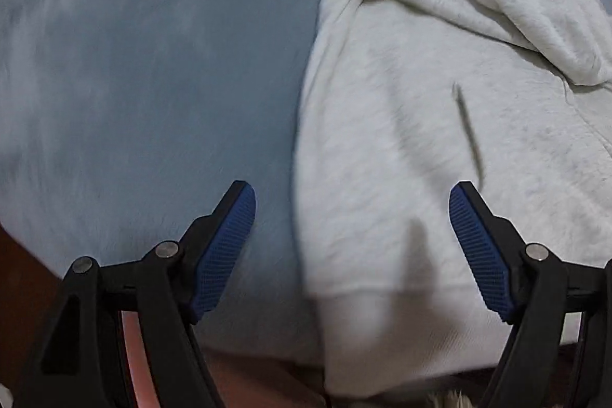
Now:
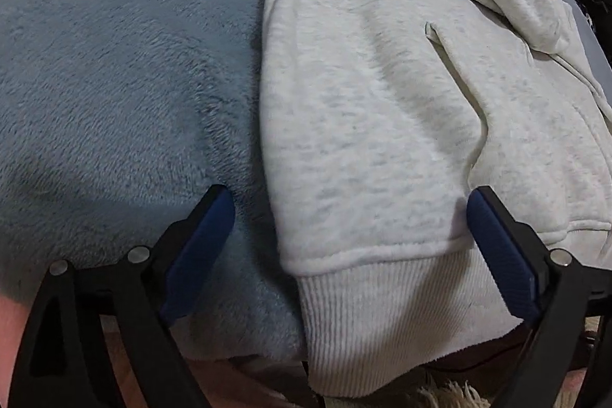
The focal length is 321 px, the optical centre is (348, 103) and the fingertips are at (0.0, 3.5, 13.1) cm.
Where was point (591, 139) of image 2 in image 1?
out of view
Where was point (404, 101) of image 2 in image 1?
[414, 169]
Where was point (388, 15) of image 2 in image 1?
[407, 91]
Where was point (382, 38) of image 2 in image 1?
[401, 113]
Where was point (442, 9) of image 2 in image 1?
[472, 65]
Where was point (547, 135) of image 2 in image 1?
[565, 182]
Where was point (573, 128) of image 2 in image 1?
[596, 171]
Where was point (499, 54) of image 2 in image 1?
[528, 102]
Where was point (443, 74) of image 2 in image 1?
[453, 139]
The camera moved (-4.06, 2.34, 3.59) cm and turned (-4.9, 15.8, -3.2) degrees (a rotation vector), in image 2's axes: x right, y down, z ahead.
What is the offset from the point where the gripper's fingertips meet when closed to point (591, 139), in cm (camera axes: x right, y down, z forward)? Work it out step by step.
Same point in image 1: out of view, so can't triangulate
Depth by eye ≈ 19.5 cm
Right of the camera ≈ 18.8 cm
Down from the camera ≈ 2.7 cm
From the fingertips = (right, down, depth) - fingertips = (18.8, 2.7, 19.5) - (0.0, 3.5, 13.1) = (18.8, -0.8, 6.4) cm
Between the fingers? no
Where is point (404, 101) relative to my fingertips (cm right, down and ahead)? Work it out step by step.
Same point in image 1: (414, 169)
Lens distortion: small
With the camera's turn undone = (414, 169) rotated by (4.9, -15.8, 3.2) degrees = (321, 141)
Shift in x = 321 - 404 = -83 px
Pixels from centre = 321 - 348 = -27 px
Depth = (focal length · move right - pixels from centre · move ahead) / shift = (321 · (-4.06) - (-27) · 3.59) / (-83) = (-1303.26 - (-96.93)) / (-83) = -1206.33 / (-83) = 14.5 cm
Right of the camera = (x - centre x) · depth / focal length = (404 - 348) · 14.5 / 321 = 2.5 cm
Down from the camera = (y - centre y) · depth / focal length = (101 - 103) · 14.5 / 321 = -0.1 cm
From the fingertips = (right, down, depth) - fingertips = (2.5, -0.1, 14.5) - (0.0, 3.5, 13.1) = (2.5, -3.6, 1.4) cm
Between the fingers? no
